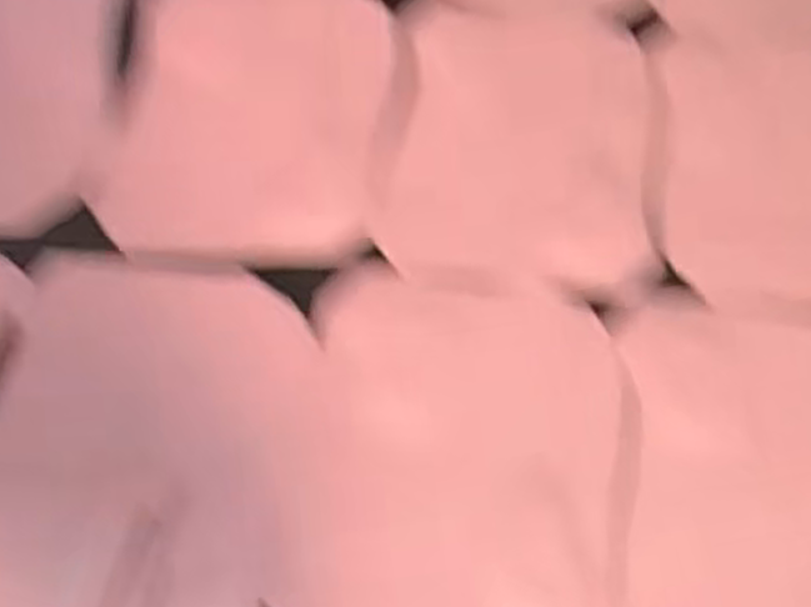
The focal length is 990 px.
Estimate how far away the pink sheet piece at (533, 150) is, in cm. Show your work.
Endpoints: (516, 18), (516, 282)
True size ≈ 18.4 cm
Apparent size = 282 − 18 = 264 px
Distance = focal length × true size / apparent size = 990 × 18.4 / 264 = 69.0 cm
